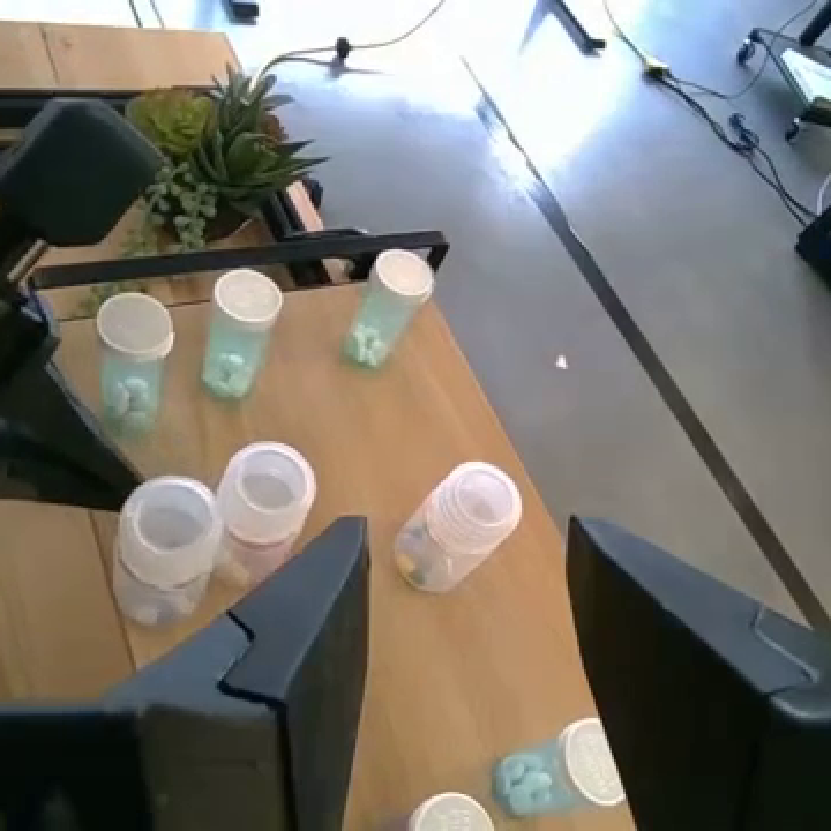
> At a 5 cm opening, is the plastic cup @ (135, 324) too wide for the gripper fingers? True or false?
false
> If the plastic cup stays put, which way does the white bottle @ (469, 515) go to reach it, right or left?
left
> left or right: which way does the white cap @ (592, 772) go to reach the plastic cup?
left
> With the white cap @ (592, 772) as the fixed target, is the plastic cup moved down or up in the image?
down
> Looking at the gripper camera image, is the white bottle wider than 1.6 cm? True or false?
true
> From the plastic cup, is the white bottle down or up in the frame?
down
